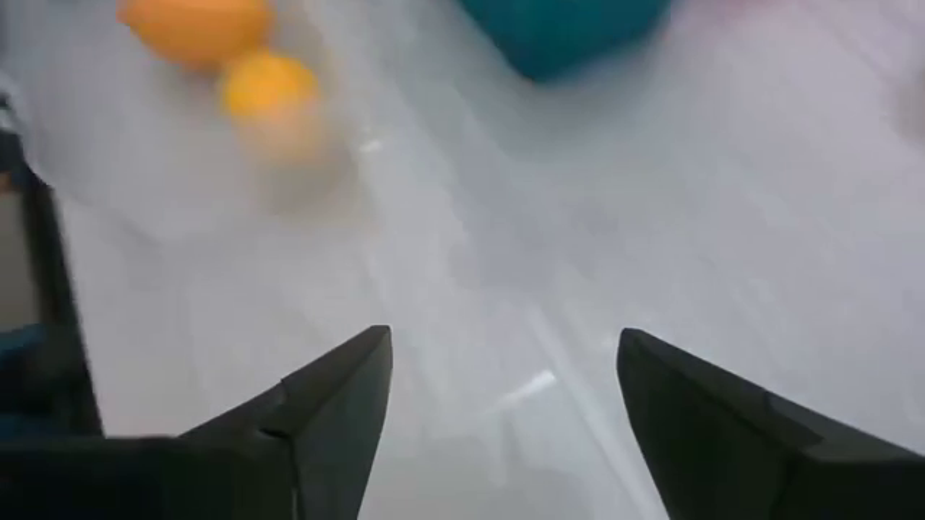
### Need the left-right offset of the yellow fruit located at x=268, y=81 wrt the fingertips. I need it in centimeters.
For the yellow fruit located at x=268, y=81: 10 centimeters left.

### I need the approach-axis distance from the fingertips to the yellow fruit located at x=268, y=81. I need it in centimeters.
Around 13 centimeters to go.

